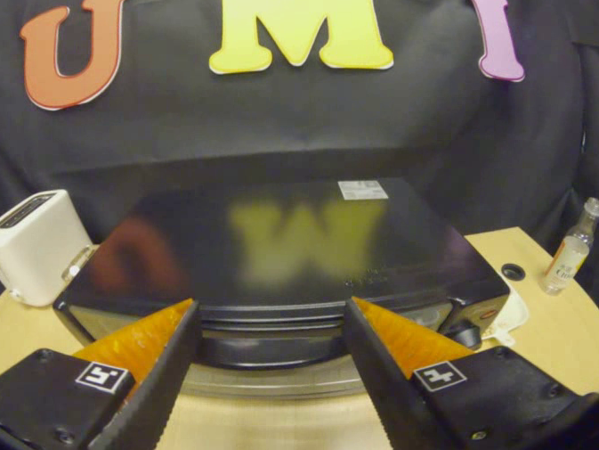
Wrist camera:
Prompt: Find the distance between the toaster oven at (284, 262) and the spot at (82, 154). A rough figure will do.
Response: The distance is about 529mm.

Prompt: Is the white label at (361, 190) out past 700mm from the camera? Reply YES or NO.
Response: NO

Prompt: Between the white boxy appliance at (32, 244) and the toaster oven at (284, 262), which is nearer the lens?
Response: The toaster oven, I think.

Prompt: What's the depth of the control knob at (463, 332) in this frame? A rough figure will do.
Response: 169mm or so.

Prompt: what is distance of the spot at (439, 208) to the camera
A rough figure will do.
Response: Looks like 611mm.

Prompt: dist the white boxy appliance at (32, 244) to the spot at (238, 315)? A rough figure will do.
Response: Roughly 410mm in a straight line.

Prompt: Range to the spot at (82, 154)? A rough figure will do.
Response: Maybe 443mm.

